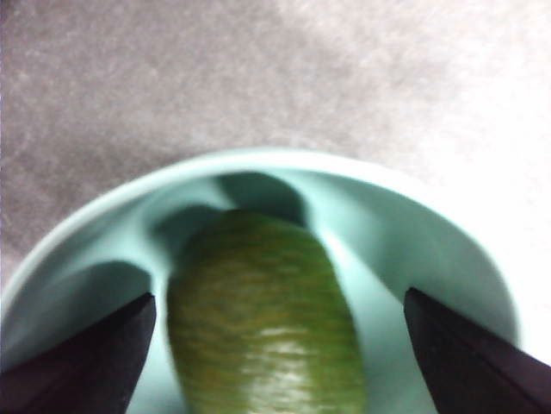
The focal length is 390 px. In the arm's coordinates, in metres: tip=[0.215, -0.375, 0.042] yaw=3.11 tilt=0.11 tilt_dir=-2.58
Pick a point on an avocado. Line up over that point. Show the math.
Avocado: pixel (263, 324)
Spot straight below the gripper: (284, 301)
Error right in the image ≈ -0.007 m
Error up in the image ≈ 0.010 m, ignoring height (the point only appears below the landing spot because of the viewpoint)
Image right, in the arm's axes = (cos(yaw), sin(yaw)) = (cos(3.11), sin(3.11)) = (-1.000, 0.032)
Image up, in the arm's axes = (-sin(yaw), cos(yaw)) = (-0.032, -1.000)
Move = error right × image right + error up × image up = -0.007 × (-1.000, 0.032) + 0.010 × (-0.032, -1.000) = (0.007, -0.010) m
Goal = tip + move = (0.215, -0.375) + (0.007, -0.010) = (0.222, -0.385) m
Distance to move = √(0.007² + (-0.010)²) = 0.012 m
Already lined up (within 0.02 m)? 0.012 < 0.02, so yes
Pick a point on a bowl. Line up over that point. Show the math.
Bowl: pixel (103, 215)
Spot straight below the gripper: (284, 301)
Error right in the image ≈ -0.053 m
Error up in the image ≈ 0.027 m
Image right, in the arm's axes = (cos(yaw), sin(yaw)) = (cos(3.11), sin(3.11)) = (-1.000, 0.032)
Image up, in the arm's axes = (-sin(yaw), cos(yaw)) = (-0.032, -1.000)
Move = error right × image right + error up × image up = -0.053 × (-1.000, 0.032) + 0.027 × (-0.032, -1.000) = (0.052, -0.029) m
Goal = tip + move = (0.215, -0.375) + (0.052, -0.029) = (0.267, -0.404) m
Distance to move = √(0.052² + (-0.029)²) = 0.060 m
Already lined up (within 0.02 m)? 0.060 ≥ 0.02, so no
